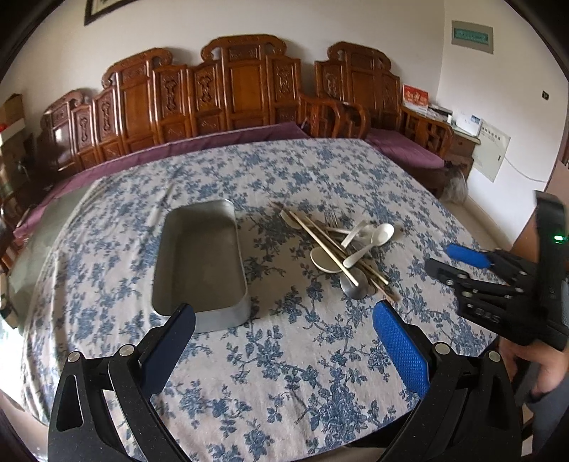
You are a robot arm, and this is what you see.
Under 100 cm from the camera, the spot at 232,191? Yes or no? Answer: Yes
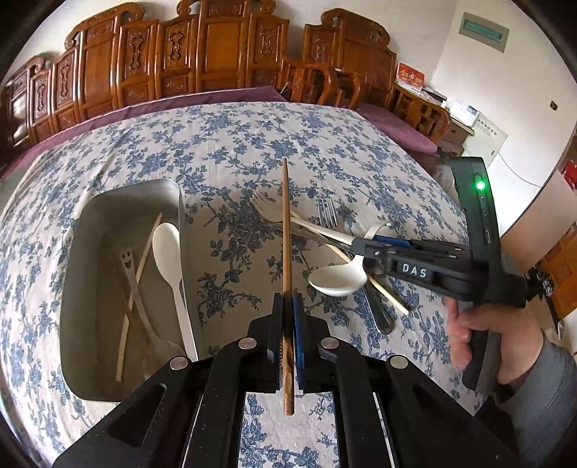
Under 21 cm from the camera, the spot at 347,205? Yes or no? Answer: No
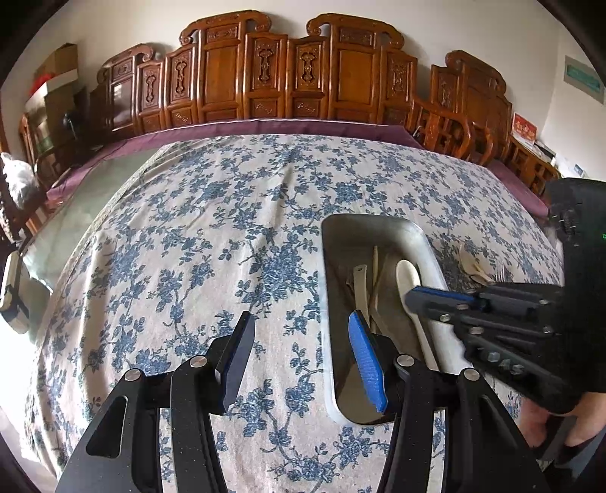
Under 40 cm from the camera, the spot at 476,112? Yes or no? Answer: No
